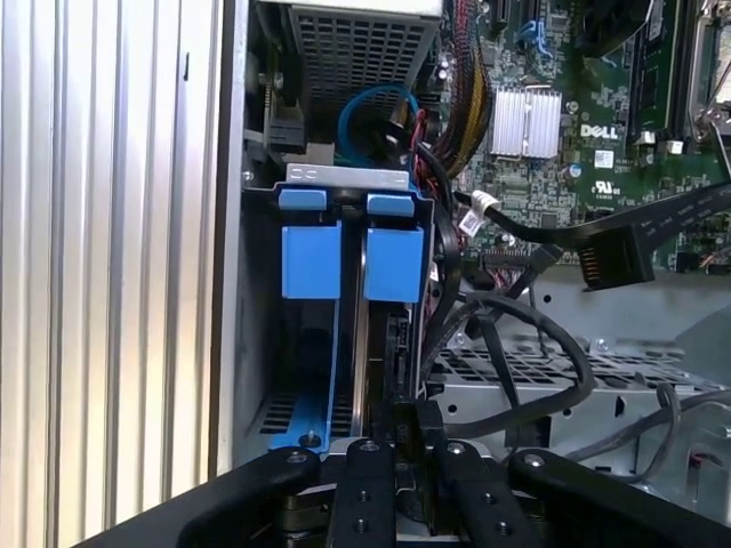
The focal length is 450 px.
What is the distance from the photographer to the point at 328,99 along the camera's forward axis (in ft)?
0.75

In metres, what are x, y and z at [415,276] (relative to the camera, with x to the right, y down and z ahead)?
(0.018, -0.001, 0.164)

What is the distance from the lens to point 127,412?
31.5 centimetres

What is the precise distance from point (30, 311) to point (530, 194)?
347mm

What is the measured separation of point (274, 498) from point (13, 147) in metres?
0.32

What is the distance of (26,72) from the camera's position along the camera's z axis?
11.61 inches

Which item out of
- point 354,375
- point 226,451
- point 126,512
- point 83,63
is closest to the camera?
point 226,451

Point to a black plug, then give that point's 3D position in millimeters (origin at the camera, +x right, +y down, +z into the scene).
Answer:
(415,417), at (16, 45, 148)

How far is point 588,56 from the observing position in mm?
275

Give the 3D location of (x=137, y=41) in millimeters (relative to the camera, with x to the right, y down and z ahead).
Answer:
(-154, -160, 300)

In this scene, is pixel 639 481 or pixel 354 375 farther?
pixel 639 481

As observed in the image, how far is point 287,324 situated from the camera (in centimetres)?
30.8

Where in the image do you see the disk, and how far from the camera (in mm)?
(393, 259), 163 mm

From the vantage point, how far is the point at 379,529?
7.8 centimetres

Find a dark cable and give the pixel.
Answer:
[572,354]

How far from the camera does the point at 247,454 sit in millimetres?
184

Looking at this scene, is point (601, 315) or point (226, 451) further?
point (601, 315)

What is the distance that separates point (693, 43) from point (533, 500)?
0.33 m

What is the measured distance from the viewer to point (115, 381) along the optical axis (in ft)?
1.03

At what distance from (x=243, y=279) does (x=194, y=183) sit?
0.571ft
